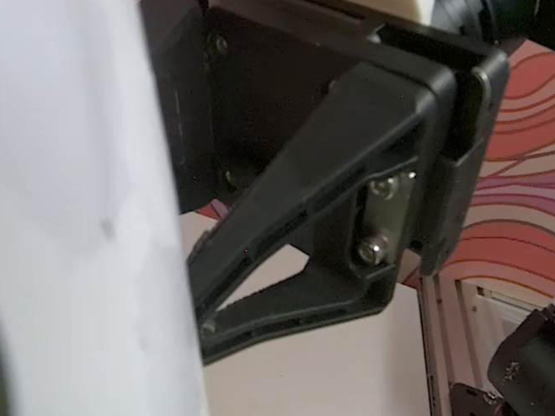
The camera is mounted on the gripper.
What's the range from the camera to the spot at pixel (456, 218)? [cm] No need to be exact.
The camera is 17 centimeters from the spot at pixel (456, 218).

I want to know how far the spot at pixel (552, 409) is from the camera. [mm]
The camera is 410 millimeters from the spot at pixel (552, 409).

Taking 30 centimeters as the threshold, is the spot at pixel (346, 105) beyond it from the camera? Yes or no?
no

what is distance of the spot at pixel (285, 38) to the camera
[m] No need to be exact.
Close to 0.15 meters.

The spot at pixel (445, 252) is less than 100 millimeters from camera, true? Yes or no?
no

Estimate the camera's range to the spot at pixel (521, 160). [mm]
It's 693 millimeters away.

